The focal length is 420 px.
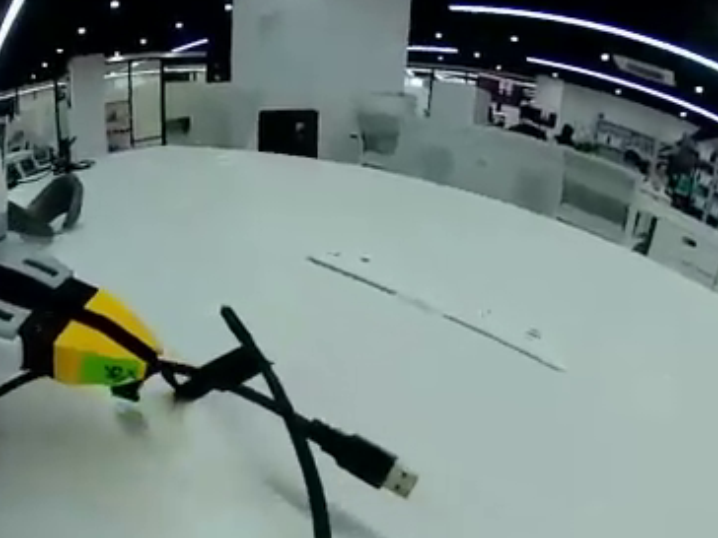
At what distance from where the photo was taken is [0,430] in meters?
0.177

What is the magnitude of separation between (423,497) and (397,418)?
59 millimetres

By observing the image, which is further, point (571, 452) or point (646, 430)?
point (646, 430)

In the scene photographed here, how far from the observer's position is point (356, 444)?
0.518 feet

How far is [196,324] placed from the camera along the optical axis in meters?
0.315

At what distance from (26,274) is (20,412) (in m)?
0.105

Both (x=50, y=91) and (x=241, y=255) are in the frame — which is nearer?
(x=241, y=255)

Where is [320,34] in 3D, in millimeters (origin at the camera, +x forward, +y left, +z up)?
(2495, 213, 1617)

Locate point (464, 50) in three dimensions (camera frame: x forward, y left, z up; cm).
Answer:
(556.0, -161.6, 339.1)

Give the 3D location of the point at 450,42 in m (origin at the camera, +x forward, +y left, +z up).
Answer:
(5.563, -1.420, 3.517)

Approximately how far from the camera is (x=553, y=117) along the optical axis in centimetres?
537.0

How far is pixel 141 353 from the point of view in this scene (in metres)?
0.183

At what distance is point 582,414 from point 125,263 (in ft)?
1.562

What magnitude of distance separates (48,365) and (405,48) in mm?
3537

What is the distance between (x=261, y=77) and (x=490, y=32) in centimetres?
407.4

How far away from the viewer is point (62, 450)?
0.176 metres

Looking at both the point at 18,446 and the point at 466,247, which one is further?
the point at 466,247

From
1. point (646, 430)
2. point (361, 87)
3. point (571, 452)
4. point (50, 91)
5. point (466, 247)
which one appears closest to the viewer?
point (571, 452)

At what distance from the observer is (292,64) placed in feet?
8.786

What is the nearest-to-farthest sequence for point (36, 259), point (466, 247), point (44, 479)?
point (44, 479) < point (36, 259) < point (466, 247)

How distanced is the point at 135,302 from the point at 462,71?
6396 mm

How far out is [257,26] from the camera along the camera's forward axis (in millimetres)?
2718

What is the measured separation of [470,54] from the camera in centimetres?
554.7
